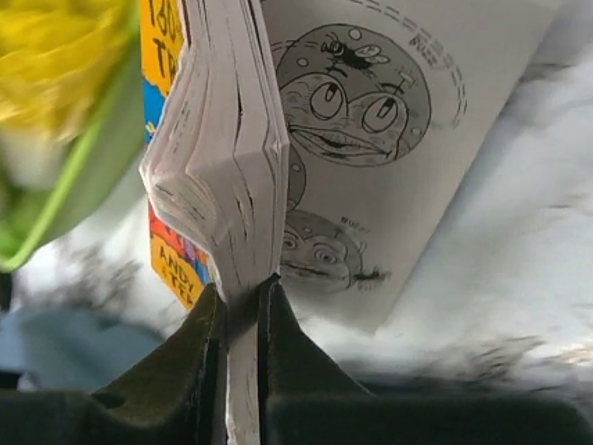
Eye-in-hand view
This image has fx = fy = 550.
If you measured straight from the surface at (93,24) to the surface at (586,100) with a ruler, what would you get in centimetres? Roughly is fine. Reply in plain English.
From the surface at (93,24) to the surface at (586,100) it is 21 cm.

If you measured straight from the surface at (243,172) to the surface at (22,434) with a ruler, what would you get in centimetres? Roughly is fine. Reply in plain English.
From the surface at (243,172) to the surface at (22,434) it is 10 cm.

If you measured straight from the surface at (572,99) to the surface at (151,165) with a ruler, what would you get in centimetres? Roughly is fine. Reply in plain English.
From the surface at (572,99) to the surface at (151,165) it is 18 cm.

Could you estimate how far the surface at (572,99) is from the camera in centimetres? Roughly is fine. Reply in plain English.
In this image, the depth of the surface at (572,99) is roughly 22 cm.

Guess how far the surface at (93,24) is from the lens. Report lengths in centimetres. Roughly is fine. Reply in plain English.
The depth of the surface at (93,24) is 24 cm.

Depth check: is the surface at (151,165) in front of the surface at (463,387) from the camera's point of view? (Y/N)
Y.

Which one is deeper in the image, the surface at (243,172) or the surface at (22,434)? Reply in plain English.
Depth comparison of the surface at (22,434) and the surface at (243,172): the farther is the surface at (243,172).

